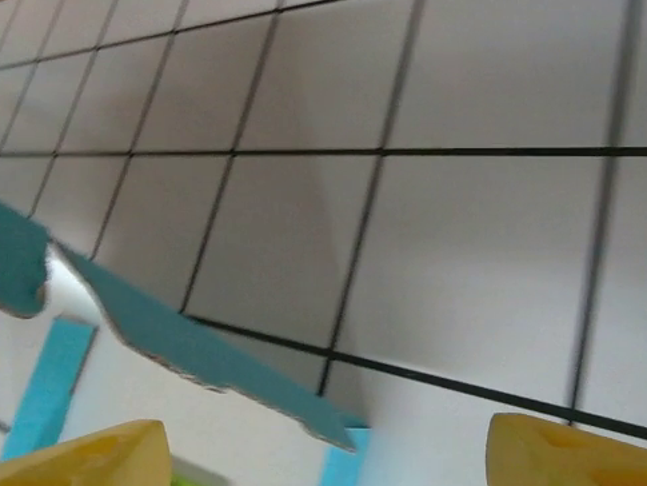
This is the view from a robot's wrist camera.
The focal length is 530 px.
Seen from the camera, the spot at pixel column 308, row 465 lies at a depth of 22.4 cm.
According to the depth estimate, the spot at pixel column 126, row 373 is 29.9 cm from the camera.
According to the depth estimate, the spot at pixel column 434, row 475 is 19.7 cm from the camera.
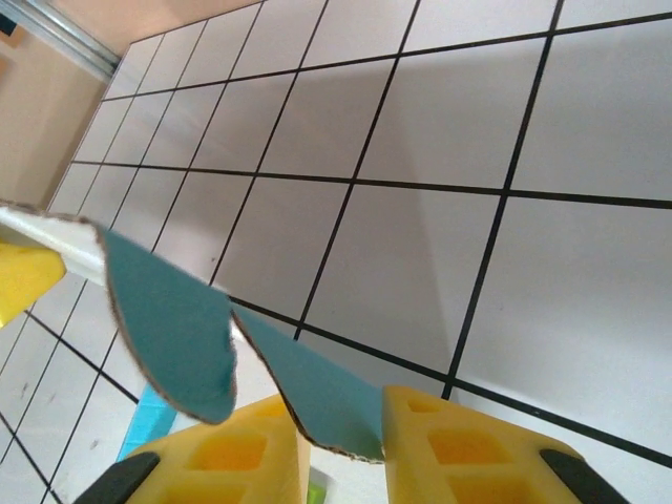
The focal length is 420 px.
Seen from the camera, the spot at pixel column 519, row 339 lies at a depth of 18.8 cm.
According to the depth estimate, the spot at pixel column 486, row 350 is 19.4 cm from the camera.
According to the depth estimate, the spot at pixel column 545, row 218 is 19.9 cm from the camera.
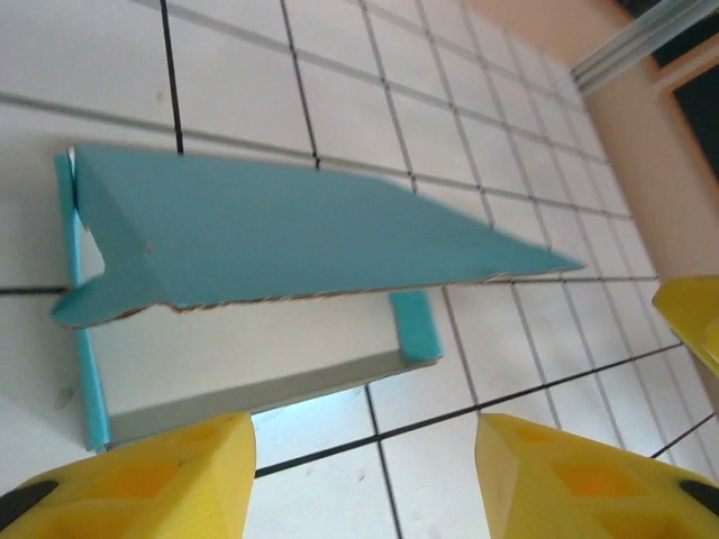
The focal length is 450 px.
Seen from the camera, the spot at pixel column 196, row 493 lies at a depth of 6.3 cm.
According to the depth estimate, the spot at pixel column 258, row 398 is 24.0 cm from the camera.
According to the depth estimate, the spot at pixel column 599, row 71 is 76.3 cm from the camera.
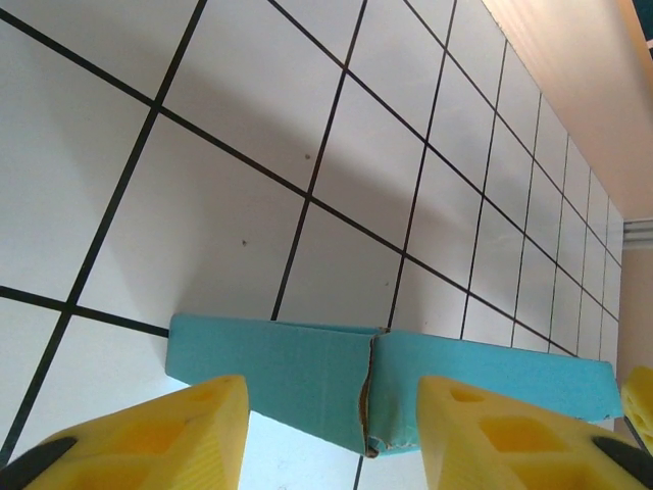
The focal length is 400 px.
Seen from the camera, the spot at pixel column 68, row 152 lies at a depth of 16.9 cm.
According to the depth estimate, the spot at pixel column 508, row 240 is 43.2 cm from the camera.
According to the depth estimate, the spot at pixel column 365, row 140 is 29.0 cm from the camera.
